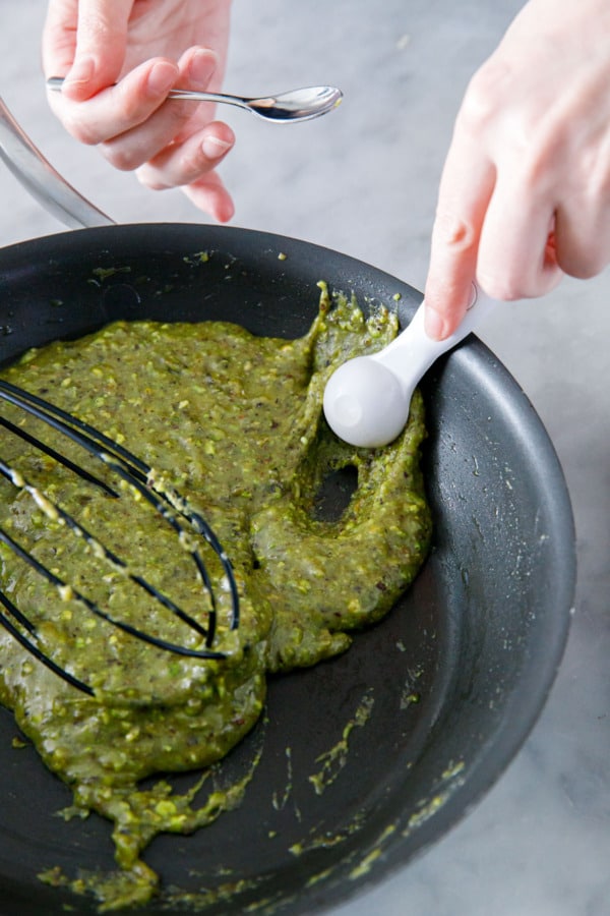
Q1. How big is the spoon handle seen at (177,95) along its longest side (inches)? Answer in a sentence.
A1. It measures roughly 3.2 in.

Q2. camera to the white measuring spoon seen at (388,380) distance pls
(in inches) Answer in a sentence.
A2. It's 23.1 in away.

Q3. What's the spatial distance between the metal spoon seen at (264,105) and the white measuring spoon seen at (388,380) (inches)? Tell me briefly.
A3. Around 4.9 in, point to point.

